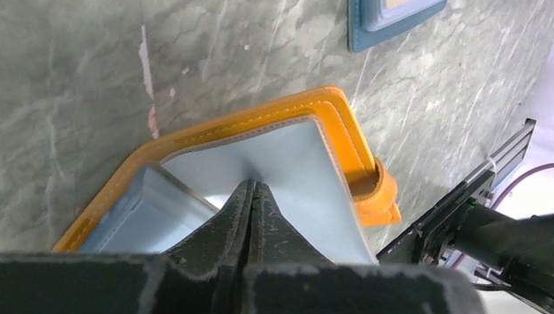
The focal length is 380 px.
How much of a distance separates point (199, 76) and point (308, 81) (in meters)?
0.064

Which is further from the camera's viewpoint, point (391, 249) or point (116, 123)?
point (391, 249)

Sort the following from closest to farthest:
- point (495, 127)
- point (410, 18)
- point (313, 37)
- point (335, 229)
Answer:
point (335, 229) → point (313, 37) → point (410, 18) → point (495, 127)

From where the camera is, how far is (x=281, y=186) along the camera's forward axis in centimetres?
13.9

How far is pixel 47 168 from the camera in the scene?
0.378 feet

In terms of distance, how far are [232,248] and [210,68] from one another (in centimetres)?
8.2

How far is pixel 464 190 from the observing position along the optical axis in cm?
46.7

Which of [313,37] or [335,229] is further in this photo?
[313,37]

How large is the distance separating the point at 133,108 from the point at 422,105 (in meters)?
0.230

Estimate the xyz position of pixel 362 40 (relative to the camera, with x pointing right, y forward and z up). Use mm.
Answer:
(44, 195, 60)

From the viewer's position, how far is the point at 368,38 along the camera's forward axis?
0.648ft

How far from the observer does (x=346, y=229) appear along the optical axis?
151 mm

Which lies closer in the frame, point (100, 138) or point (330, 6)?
point (100, 138)

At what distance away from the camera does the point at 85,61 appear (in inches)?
4.38

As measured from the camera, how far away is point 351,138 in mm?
123

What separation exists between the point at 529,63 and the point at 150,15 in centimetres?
51.1

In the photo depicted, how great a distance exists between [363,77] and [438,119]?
13.9 cm

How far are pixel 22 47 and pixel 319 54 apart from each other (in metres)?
0.125

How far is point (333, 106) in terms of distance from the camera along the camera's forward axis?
113mm

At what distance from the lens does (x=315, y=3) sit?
0.170 metres

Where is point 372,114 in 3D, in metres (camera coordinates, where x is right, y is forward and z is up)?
(0.061, 0.243, 0.027)

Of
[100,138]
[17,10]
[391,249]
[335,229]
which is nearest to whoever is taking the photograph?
[17,10]

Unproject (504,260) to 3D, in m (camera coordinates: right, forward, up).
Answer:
(0.245, 0.415, -0.112)
